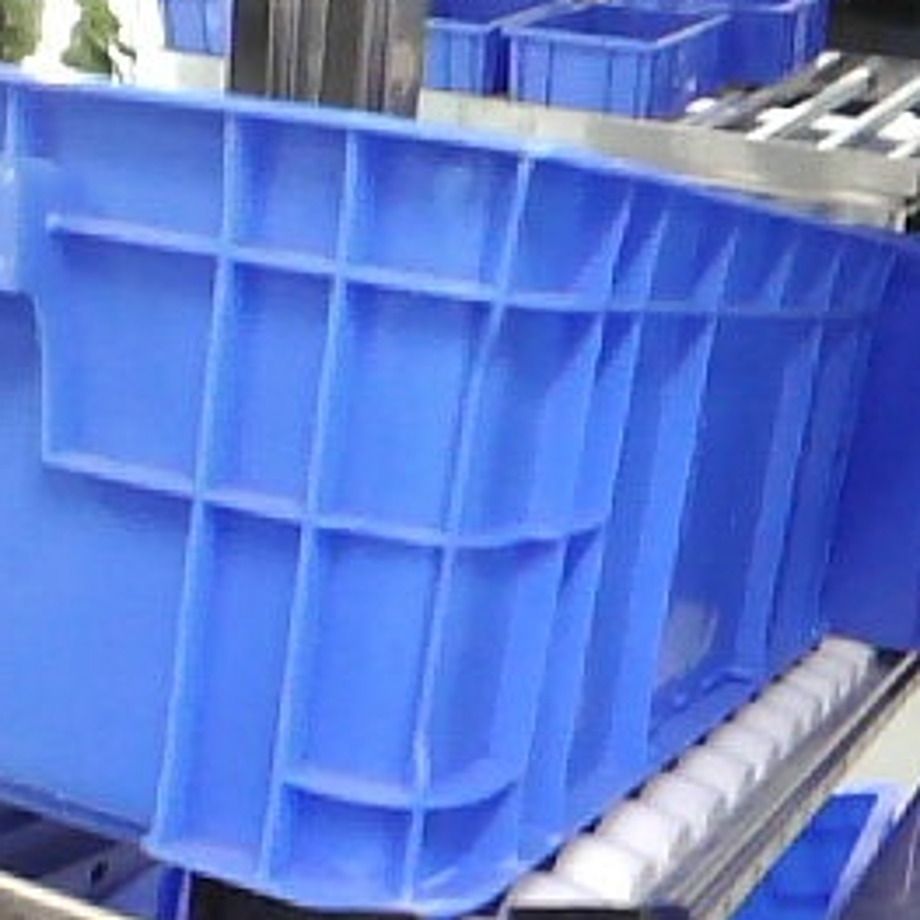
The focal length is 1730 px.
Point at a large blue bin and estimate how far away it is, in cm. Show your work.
Pixel: (271, 487)
Opposite edges: (17, 799), (153, 92)
Size in pixels = √((153 − 17)² + (799 − 92)²) = 720 px
Actual size ≈ 16.9 cm
Distance = focal length × actual size ÷ size in pixels = 1730 × 16.9 ÷ 720 = 40.6 cm
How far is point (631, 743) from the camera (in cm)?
49.0
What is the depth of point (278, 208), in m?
0.360
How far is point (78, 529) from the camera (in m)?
0.396
